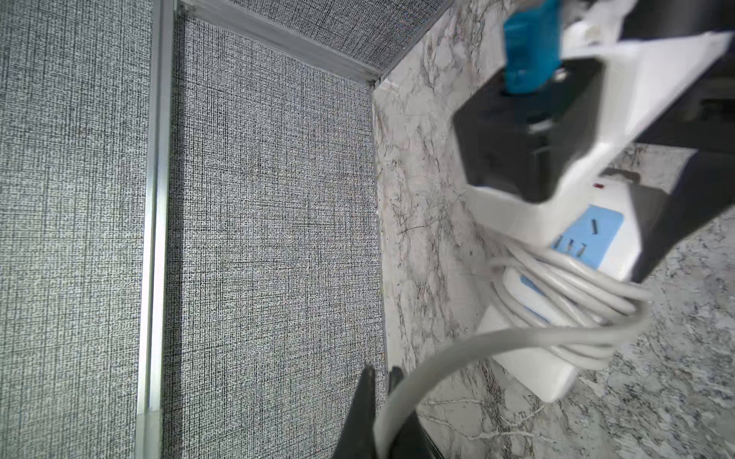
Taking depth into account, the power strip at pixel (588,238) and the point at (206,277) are 581 millimeters apart.
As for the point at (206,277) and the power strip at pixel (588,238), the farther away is the point at (206,277).
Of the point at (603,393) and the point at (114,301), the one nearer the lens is the point at (603,393).
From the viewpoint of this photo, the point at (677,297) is 255 millimeters away.
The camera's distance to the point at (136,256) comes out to 447 millimeters.
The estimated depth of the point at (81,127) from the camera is 440 millimeters.
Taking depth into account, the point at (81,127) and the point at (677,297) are 856 millimeters apart.
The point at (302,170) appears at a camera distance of 623 millimeters.
